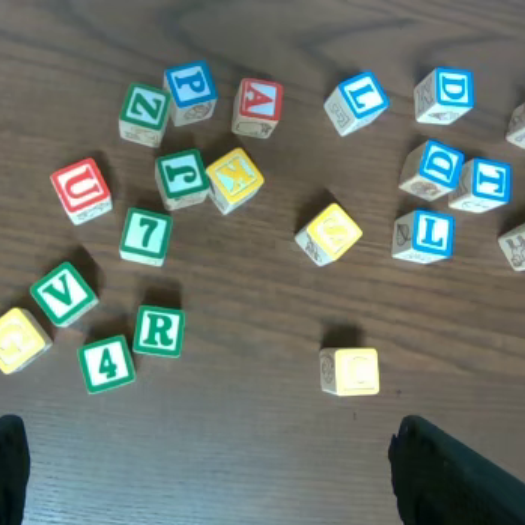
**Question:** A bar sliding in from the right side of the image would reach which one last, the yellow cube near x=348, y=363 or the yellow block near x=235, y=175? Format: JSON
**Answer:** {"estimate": "the yellow block"}

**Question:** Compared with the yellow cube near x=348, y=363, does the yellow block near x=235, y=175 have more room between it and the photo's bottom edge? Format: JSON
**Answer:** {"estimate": "yes"}

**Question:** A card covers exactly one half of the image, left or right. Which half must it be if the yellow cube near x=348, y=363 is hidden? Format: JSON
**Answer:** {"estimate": "right"}

